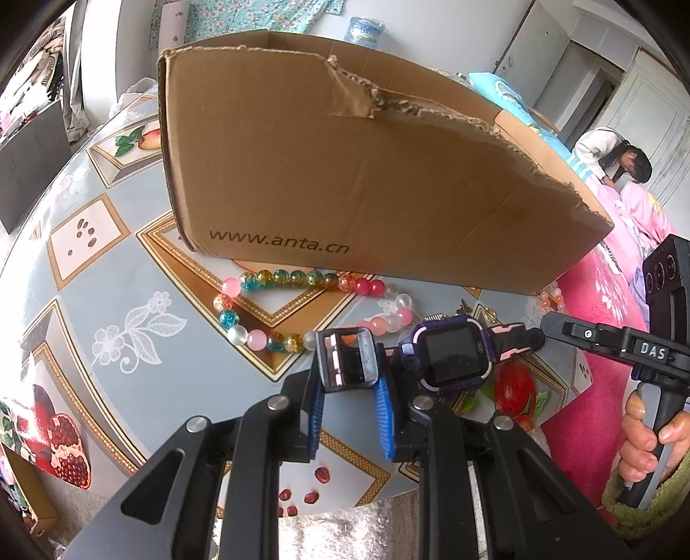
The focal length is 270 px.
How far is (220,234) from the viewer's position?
0.429 ft

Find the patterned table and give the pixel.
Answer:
(99,267)

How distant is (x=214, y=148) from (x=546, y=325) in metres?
0.224

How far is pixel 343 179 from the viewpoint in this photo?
108 mm

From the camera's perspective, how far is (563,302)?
0.743ft

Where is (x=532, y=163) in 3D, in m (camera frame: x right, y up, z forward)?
(0.089, 0.060, 0.092)

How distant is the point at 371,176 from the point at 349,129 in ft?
0.082

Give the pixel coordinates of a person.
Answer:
[612, 159]

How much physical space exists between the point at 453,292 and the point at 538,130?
75.3 centimetres

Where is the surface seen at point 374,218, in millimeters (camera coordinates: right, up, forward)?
(15, 36, 130)

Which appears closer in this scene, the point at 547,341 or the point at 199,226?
the point at 199,226

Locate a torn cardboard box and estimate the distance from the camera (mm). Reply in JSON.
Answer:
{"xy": [345, 172], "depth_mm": 105}

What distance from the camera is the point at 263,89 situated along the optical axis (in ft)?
0.228

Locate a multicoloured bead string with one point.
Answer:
(268,301)

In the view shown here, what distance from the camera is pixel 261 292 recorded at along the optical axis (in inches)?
5.72

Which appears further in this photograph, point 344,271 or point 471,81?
point 471,81

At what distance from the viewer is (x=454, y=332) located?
13.4cm

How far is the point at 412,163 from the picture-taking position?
0.100m

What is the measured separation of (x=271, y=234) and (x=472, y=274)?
0.140 meters

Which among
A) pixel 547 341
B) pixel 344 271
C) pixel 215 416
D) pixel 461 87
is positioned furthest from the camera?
pixel 461 87

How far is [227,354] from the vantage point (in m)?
0.122
